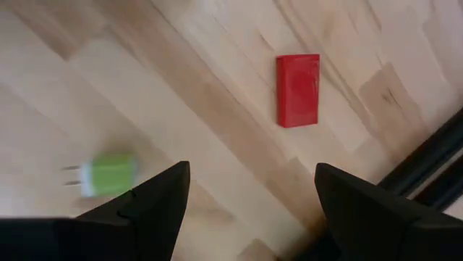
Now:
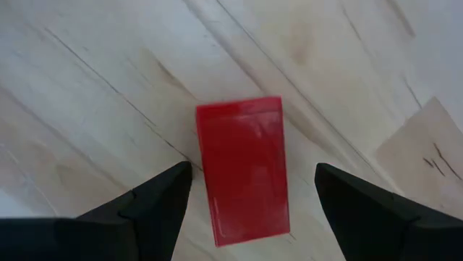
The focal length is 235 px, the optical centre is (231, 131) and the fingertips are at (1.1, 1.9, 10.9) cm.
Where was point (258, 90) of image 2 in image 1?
[303, 49]
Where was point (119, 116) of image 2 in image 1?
[237, 59]
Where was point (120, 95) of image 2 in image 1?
[239, 48]
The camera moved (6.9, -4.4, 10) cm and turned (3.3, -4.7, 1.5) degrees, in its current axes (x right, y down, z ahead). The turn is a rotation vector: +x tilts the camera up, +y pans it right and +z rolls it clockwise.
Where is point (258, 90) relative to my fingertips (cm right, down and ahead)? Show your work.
In image 1: (303, 49)
Lens distortion: small
Without the rotation = (303, 49) rotated by (-3.3, 4.7, -1.5) degrees = (321, 60)
Shift in x = 321 - 258 = 63 px
Pixels from centre = 321 - 231 = 90 px
Depth = (focal length × move right - pixels from centre × move ahead) / shift = (235 × 6.9 - 90 × 10) / 63 = (1621.5 - 900) / 63 = 721.5 / 63 = 11.5 cm
Right of the camera = (x - centre x) × depth / focal length = (258 - 231) × 11.5 / 235 = 1.3 cm
Down from the camera = (y - centre y) × depth / focal length = (90 - 131) × 11.5 / 235 = -2.0 cm
From the fingertips = (right, down, depth) - fingertips = (1.3, -2.0, 11.5) - (1.1, 1.9, 10.9) = (0.2, -3.9, 0.6) cm
If I closed now, would that point be between the fingertips? no
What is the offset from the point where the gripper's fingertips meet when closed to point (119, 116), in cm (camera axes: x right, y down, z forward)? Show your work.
In image 1: (237, 59)
Lens distortion: small
Without the rotation = (237, 59) rotated by (-3.3, 4.7, -1.5) degrees = (254, 73)
Shift in x = 254 - 119 = 135 px
Pixels from centre = 254 - 231 = 23 px
Depth = (focal length × move right - pixels from centre × move ahead) / shift = (235 × 6.9 - 23 × 10) / 135 = (1621.5 - 230) / 135 = 1391.5 / 135 = 10.3 cm
Right of the camera = (x - centre x) × depth / focal length = (119 - 231) × 10.3 / 235 = -4.9 cm
Down from the camera = (y - centre y) × depth / focal length = (116 - 131) × 10.3 / 235 = -0.7 cm
From the fingertips = (right, down, depth) - fingertips = (-4.9, -0.7, 10.3) - (1.1, 1.9, 10.9) = (-6.0, -2.6, -0.6) cm
If I closed now, would that point be between the fingertips? no
